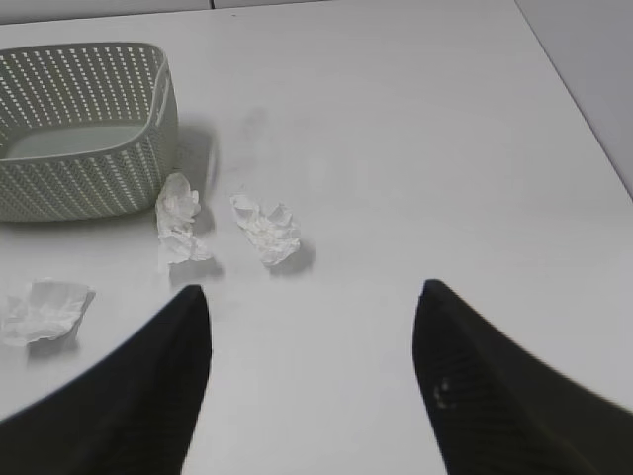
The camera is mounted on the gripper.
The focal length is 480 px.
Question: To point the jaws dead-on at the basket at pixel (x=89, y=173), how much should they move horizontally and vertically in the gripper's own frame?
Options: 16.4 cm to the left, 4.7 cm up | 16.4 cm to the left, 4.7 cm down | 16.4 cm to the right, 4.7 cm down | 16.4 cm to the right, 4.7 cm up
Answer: 16.4 cm to the left, 4.7 cm down

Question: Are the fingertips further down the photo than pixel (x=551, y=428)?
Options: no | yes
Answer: no

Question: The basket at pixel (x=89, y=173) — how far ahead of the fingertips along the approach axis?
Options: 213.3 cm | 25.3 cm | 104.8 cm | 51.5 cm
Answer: 25.3 cm

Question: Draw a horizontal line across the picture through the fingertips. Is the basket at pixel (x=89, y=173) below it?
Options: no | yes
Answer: no

